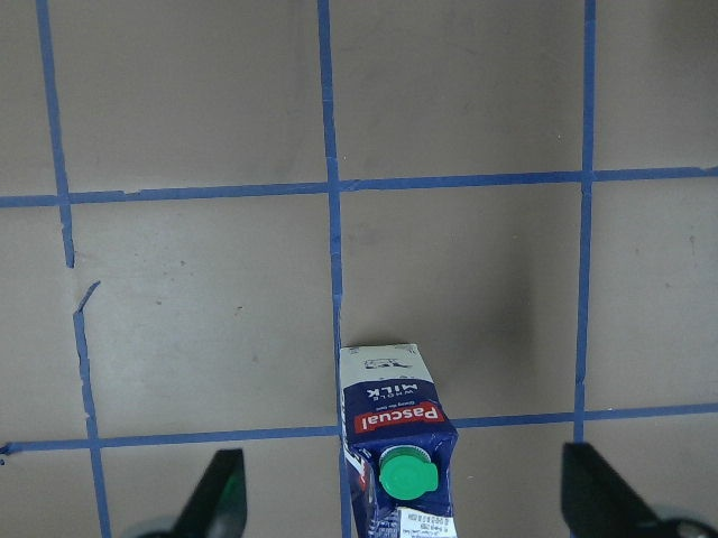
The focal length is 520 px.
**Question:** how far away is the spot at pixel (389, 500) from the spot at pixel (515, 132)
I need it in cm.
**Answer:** 33.4 centimeters.

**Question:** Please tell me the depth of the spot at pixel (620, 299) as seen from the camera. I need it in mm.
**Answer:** 509 millimeters.

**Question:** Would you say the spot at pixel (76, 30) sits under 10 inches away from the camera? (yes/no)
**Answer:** No.

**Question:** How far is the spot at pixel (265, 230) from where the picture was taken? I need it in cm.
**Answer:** 48.5 centimeters.

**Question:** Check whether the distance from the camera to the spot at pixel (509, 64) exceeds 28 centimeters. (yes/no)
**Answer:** Yes.

